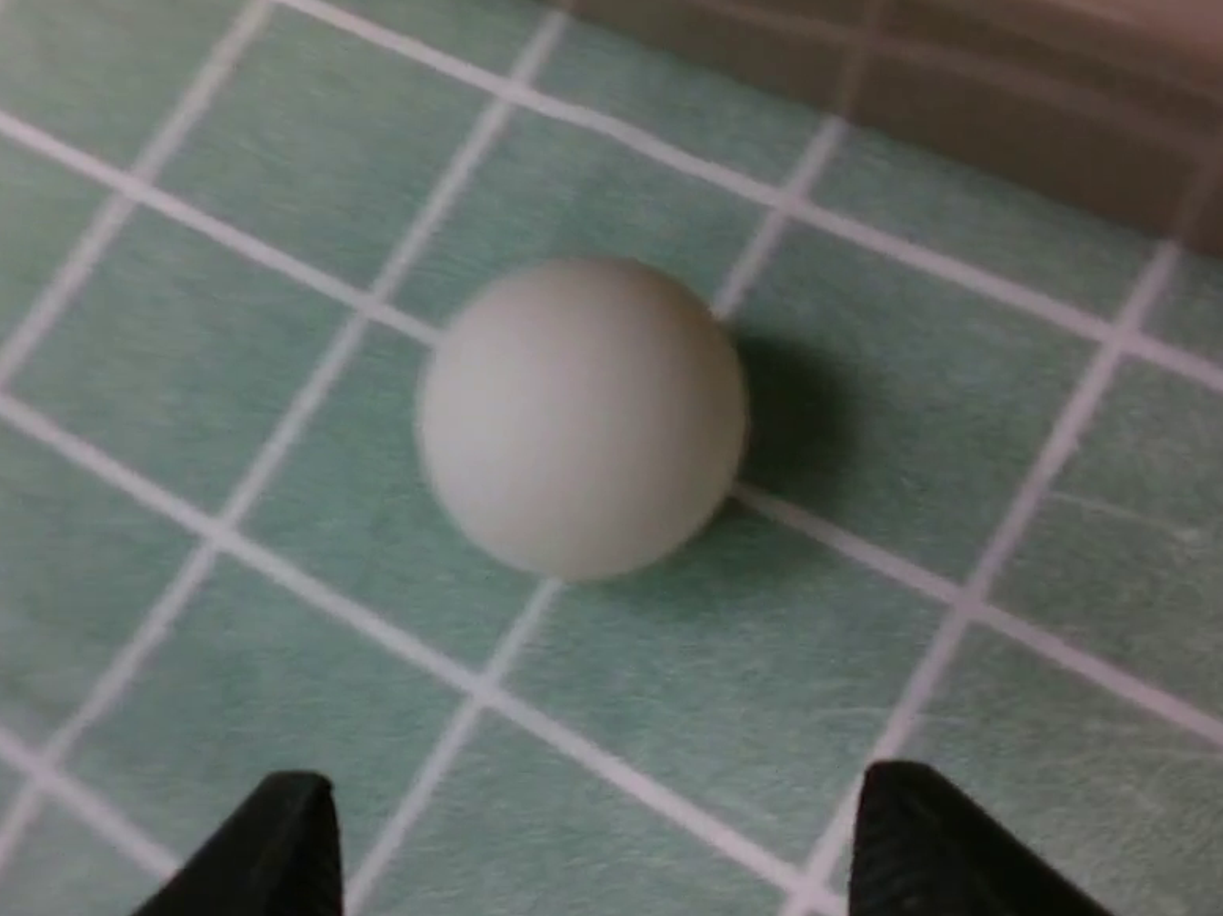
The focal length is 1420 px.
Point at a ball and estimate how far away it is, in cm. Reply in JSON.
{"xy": [584, 402], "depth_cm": 16.8}
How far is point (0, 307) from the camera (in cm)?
24.2
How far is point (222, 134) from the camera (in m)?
0.24
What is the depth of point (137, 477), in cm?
22.3
